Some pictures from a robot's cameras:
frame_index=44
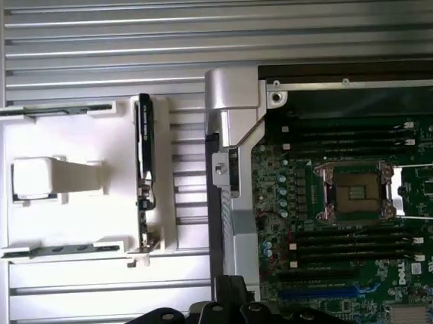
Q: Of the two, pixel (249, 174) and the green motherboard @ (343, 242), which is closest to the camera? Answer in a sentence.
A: Pixel (249, 174) and the green motherboard @ (343, 242) differ in depth, and the closer of them is pixel (249, 174).
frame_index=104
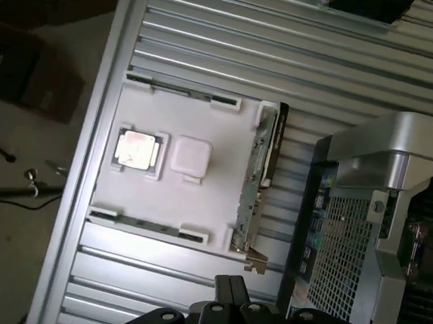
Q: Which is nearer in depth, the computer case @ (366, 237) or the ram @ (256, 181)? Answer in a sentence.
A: Of the computer case @ (366, 237) and the ram @ (256, 181), the one in front from the camera's view is the computer case.
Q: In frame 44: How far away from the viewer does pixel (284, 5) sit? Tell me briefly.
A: The camera is separated from pixel (284, 5) by 39.8 cm.
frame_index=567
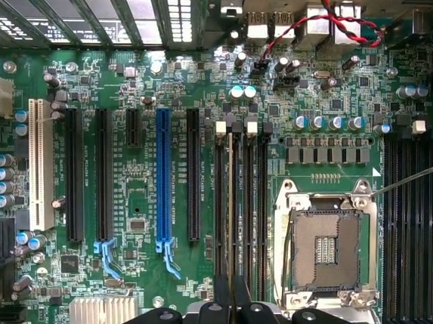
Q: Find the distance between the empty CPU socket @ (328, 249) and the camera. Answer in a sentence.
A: Looking through the camera, the empty CPU socket @ (328, 249) is about 21.6 cm away.
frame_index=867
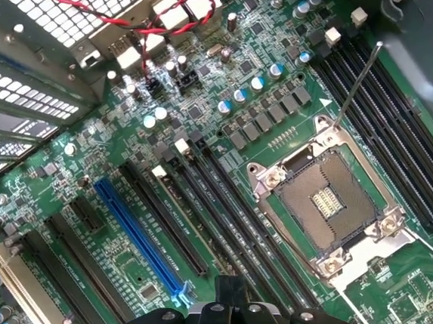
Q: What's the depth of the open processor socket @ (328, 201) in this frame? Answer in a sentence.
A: The distance between the camera and the open processor socket @ (328, 201) comes out to 20.3 cm.
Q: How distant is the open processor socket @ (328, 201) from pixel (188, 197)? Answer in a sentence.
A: The estimated distance from the open processor socket @ (328, 201) to pixel (188, 197) is 9.5 cm.
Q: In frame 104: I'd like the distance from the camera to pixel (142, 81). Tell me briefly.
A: Pixel (142, 81) is at a depth of 35.7 cm.
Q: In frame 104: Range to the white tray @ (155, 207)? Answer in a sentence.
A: Relative to the camera, the white tray @ (155, 207) sits at a depth of 36.4 cm.
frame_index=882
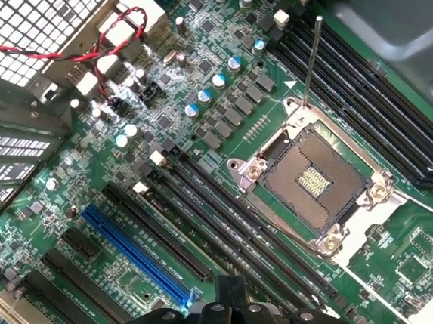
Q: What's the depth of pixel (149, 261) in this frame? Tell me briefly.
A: The camera sees pixel (149, 261) at a depth of 19.2 cm.
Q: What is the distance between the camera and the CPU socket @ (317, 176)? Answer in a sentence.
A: From the lens, the CPU socket @ (317, 176) is about 20.3 cm away.
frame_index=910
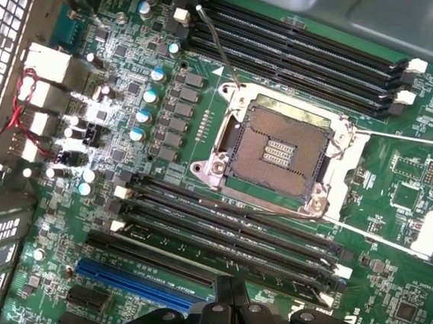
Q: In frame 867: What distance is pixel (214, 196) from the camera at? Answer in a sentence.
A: The estimated depth of pixel (214, 196) from the camera is 19.7 cm.
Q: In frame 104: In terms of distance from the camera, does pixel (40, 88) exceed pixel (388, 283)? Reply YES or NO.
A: YES
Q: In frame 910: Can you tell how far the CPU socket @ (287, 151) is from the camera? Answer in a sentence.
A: The distance between the camera and the CPU socket @ (287, 151) comes out to 20.2 cm.
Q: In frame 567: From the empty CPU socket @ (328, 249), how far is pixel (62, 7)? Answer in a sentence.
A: The distance of the empty CPU socket @ (328, 249) from pixel (62, 7) is about 22.6 cm.
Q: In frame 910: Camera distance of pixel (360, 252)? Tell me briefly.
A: The z-distance from the camera to pixel (360, 252) is 20.3 cm.
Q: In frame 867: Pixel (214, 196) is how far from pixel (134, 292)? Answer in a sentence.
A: A string stretched from pixel (134, 292) to pixel (214, 196) would measure 8.8 cm.
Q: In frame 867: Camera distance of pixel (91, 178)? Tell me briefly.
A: The distance from the camera to pixel (91, 178) is 20.0 cm.
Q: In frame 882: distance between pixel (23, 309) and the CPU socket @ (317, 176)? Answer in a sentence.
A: The 3D distance between pixel (23, 309) and the CPU socket @ (317, 176) comes to 21.5 cm.
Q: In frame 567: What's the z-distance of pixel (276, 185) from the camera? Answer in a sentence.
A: Relative to the camera, pixel (276, 185) sits at a depth of 21.5 cm.
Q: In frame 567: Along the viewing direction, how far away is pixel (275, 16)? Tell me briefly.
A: Looking through the camera, pixel (275, 16) is about 20.0 cm away.
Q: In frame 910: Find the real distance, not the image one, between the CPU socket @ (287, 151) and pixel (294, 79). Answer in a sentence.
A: The Euclidean distance from the CPU socket @ (287, 151) to pixel (294, 79) measures 4.7 cm.
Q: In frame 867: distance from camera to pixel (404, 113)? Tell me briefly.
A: The depth of pixel (404, 113) is 20.1 cm.
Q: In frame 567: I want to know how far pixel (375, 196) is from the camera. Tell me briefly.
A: Pixel (375, 196) sits 21.3 cm from the camera.
